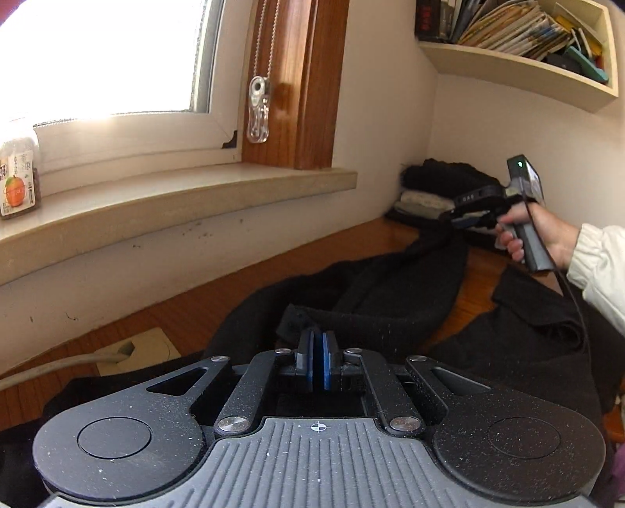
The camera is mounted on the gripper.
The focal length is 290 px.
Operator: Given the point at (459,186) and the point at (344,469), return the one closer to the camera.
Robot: the point at (344,469)
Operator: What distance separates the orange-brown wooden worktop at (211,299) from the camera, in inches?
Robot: about 11.2 in
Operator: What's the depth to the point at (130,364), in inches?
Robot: about 7.3 in
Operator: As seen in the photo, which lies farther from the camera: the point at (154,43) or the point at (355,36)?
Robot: the point at (355,36)
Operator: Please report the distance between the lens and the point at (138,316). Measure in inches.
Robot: about 9.4 in
